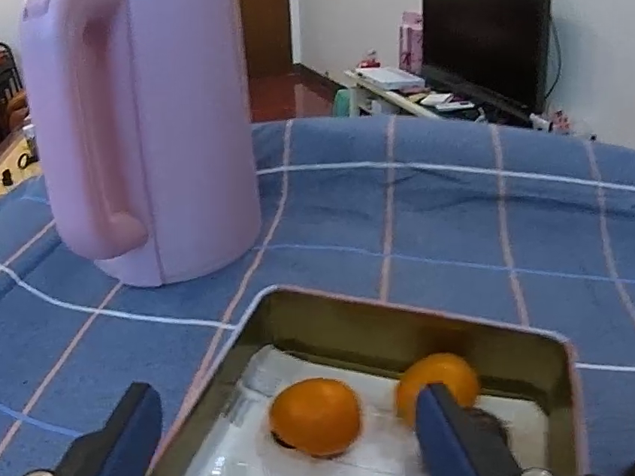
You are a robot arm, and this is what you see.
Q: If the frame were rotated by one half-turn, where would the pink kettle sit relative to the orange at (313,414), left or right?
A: Right
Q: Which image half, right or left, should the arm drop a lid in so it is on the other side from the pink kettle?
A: Right
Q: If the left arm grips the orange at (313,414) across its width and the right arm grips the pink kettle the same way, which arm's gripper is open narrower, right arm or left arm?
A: Left arm
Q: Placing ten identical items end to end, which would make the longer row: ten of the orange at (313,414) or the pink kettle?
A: The pink kettle
